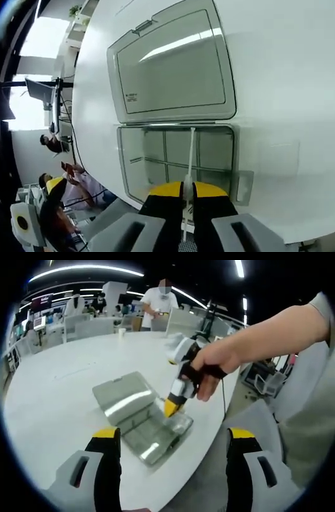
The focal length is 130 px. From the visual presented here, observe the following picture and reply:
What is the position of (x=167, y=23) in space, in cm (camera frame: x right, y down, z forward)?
(-0.4, -10.3, 10.6)

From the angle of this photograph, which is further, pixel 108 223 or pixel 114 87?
pixel 108 223

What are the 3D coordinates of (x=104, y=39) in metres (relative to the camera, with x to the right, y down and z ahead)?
(-0.226, -0.289, 0.349)

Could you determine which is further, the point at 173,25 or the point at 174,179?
the point at 174,179

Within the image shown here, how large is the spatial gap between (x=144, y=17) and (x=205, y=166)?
1.051ft

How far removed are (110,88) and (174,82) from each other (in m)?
0.231

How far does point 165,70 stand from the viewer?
133 millimetres

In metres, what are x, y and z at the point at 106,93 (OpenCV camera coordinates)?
(-0.163, -0.081, 0.315)

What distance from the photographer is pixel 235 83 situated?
0.132 meters

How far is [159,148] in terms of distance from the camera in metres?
0.205

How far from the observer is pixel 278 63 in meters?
0.096

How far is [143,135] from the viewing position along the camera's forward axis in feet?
0.735

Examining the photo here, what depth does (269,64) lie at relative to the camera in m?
0.104

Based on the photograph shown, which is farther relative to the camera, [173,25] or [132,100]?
[132,100]

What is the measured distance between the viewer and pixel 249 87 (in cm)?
12.2

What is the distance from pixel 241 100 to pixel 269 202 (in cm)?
13.4

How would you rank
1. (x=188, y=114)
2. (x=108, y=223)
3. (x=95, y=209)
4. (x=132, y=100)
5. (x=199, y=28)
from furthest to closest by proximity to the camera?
(x=95, y=209)
(x=108, y=223)
(x=132, y=100)
(x=188, y=114)
(x=199, y=28)

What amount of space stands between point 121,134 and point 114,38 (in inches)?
11.72

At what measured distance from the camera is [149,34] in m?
0.123

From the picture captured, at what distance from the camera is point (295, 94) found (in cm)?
8.9

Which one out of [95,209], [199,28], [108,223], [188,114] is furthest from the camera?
[95,209]

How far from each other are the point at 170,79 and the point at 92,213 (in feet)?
4.493

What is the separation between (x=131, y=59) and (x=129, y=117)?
8.2 cm
